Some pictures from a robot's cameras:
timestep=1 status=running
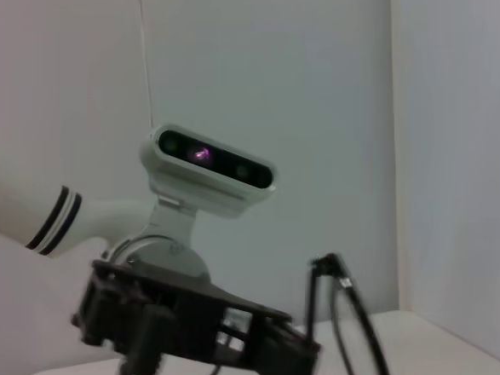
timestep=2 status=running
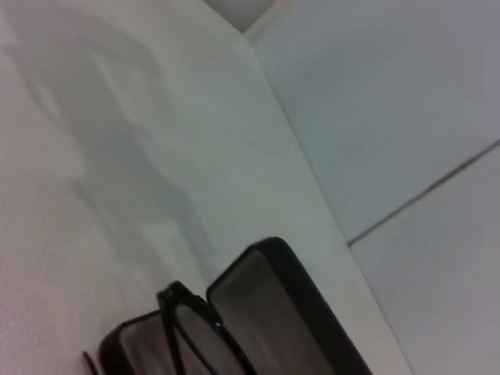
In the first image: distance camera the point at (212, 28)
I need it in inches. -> 28.4 inches
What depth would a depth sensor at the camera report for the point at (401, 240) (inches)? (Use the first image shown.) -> 32.4 inches
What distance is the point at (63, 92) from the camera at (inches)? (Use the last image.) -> 10.3 inches
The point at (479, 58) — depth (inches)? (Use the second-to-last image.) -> 24.8 inches
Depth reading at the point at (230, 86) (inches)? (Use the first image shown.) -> 29.1 inches
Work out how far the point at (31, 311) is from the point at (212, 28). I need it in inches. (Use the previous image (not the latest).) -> 18.1 inches
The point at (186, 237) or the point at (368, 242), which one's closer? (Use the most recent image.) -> the point at (186, 237)
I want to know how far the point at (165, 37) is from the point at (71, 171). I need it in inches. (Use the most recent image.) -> 9.0 inches
